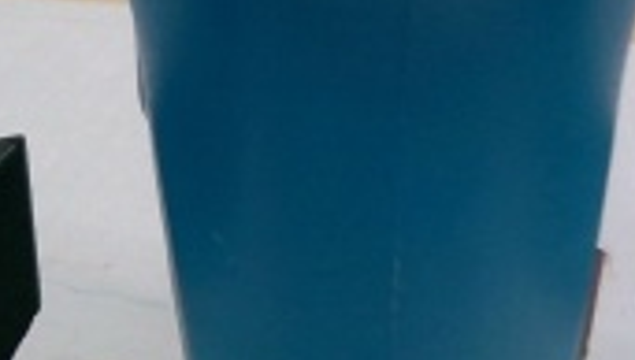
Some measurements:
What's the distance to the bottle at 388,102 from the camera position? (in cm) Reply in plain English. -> The depth is 5.6 centimetres.
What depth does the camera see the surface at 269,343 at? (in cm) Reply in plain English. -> I'd say 7.1 centimetres.
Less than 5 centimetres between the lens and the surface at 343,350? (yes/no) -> No.
